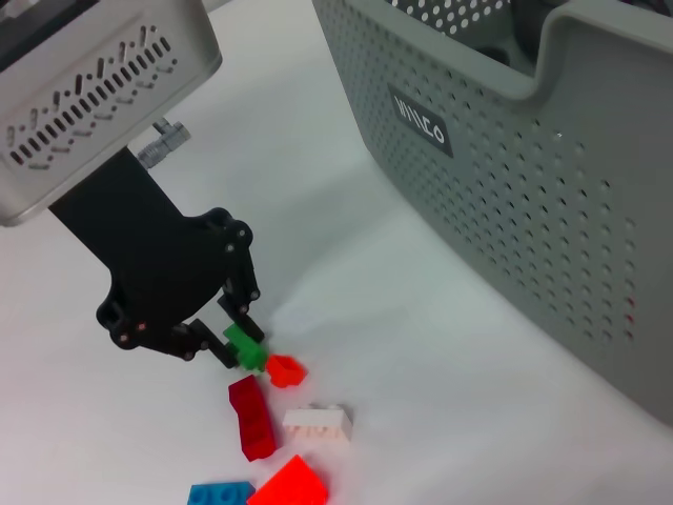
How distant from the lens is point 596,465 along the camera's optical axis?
10.54 inches

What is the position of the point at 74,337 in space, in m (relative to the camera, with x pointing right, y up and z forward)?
(-0.181, -0.054, 0.433)

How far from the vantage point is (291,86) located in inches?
22.51

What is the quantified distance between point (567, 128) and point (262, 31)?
538mm

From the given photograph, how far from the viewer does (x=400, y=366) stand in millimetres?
332

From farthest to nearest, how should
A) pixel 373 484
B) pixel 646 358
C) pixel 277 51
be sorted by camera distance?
pixel 277 51 > pixel 373 484 > pixel 646 358

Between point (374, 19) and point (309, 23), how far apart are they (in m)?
0.404

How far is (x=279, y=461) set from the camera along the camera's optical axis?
0.317 m

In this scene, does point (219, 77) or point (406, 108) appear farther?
point (219, 77)

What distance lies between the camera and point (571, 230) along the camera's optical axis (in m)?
0.233

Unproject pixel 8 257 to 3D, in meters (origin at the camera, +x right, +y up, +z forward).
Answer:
(-0.274, -0.001, 0.528)

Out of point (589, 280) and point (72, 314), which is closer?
point (589, 280)

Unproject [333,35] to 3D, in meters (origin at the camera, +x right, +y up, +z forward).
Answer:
(-0.005, 0.125, 0.363)

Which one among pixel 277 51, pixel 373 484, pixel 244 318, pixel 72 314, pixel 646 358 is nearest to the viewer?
pixel 646 358

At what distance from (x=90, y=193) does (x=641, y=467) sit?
0.242 m

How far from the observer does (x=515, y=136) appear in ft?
0.748

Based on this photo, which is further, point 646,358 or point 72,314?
point 72,314

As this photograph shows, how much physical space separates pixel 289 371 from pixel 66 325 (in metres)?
0.194

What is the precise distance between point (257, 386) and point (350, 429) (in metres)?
0.059

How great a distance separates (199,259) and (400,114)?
12.5 centimetres

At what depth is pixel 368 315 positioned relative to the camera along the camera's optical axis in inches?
14.26

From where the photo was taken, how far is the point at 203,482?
1.058 ft

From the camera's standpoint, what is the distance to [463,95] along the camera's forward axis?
0.798 feet
